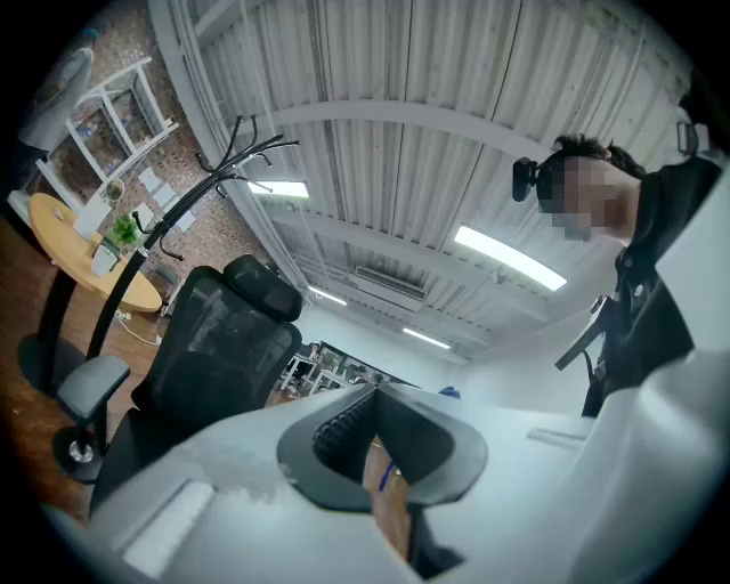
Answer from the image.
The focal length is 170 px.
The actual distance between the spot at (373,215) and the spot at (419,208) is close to 0.6 metres.
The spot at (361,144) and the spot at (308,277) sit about 3.5 metres from each other.
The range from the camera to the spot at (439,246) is 2.2 metres.
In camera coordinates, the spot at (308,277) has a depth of 4.4 metres.
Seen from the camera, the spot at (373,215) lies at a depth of 2.2 metres.
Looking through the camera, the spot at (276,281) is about 0.7 metres away.
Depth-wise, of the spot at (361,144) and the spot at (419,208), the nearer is the spot at (361,144).
